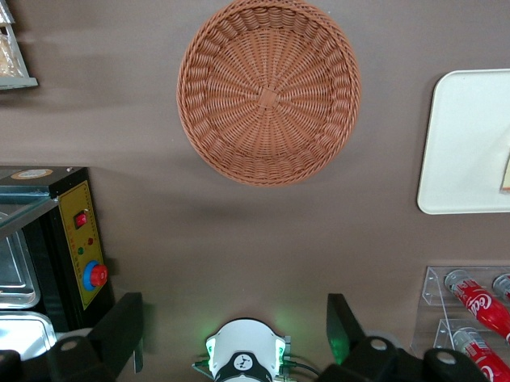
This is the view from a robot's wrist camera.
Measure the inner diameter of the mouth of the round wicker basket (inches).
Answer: 10.8 inches
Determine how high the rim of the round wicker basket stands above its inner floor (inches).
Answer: 1.8 inches
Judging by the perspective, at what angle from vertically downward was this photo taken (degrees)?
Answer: 20 deg
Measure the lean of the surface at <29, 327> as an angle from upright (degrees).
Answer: 88 deg
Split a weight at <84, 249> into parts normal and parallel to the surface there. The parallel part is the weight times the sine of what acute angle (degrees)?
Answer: 89 deg
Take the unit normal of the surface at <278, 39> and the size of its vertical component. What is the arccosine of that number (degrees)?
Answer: 1 deg
